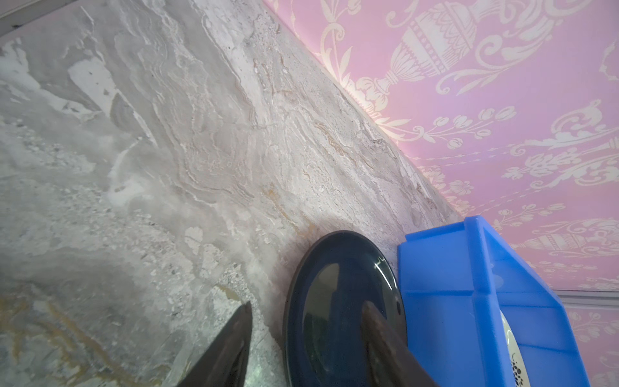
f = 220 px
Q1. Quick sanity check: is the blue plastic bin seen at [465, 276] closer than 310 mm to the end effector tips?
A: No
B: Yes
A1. B: Yes

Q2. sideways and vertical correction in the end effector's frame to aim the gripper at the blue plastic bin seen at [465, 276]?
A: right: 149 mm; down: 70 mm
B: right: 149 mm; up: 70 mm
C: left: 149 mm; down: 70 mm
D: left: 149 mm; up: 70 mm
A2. A: right: 149 mm; down: 70 mm

